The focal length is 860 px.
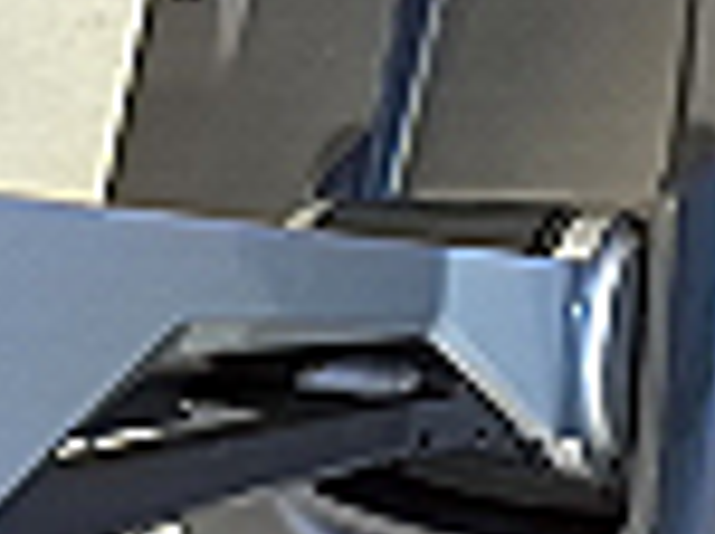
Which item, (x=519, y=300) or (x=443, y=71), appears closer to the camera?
(x=519, y=300)

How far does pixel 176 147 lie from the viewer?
2.038 feet

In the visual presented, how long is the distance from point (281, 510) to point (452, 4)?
0.33 metres

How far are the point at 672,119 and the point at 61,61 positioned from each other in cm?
89.1

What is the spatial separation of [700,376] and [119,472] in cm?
25.9

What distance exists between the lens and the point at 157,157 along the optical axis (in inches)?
24.83

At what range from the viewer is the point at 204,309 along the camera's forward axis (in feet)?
0.68

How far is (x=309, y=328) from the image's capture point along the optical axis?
0.23m

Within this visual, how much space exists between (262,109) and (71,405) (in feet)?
1.36

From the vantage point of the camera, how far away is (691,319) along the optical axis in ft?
1.21

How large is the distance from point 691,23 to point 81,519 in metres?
0.38

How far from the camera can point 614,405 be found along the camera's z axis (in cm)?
35.4

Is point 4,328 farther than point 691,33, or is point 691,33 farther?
point 691,33

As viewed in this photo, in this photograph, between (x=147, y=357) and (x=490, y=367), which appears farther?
(x=490, y=367)

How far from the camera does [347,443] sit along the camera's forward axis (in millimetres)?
276

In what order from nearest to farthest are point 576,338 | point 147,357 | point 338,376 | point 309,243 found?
point 147,357 → point 309,243 → point 338,376 → point 576,338

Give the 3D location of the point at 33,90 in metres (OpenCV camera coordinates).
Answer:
(-0.399, -0.224, 1.161)

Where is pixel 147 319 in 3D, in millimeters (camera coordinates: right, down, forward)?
(-44, 11, 196)

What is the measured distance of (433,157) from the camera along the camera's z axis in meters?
0.53

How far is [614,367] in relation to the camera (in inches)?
13.91

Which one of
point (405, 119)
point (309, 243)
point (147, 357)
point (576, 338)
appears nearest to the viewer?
point (147, 357)

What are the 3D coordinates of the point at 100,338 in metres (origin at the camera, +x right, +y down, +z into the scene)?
(-0.052, 0.015, 0.190)

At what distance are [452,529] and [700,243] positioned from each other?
18.4cm
